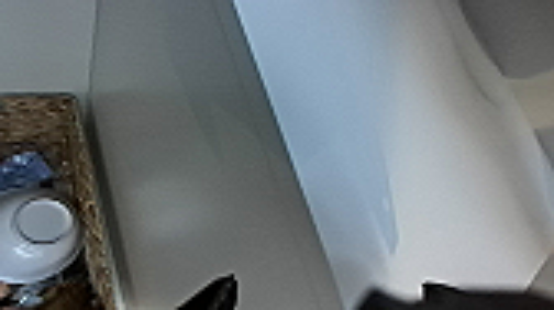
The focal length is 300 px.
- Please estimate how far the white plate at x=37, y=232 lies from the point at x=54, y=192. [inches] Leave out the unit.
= 4.1
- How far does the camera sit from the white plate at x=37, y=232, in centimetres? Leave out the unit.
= 54.6
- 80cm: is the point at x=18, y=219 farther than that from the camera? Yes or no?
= No.
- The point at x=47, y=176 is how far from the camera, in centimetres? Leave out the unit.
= 64.2
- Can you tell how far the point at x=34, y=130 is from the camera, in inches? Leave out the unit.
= 24.5
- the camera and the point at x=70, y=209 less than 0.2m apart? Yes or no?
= No.
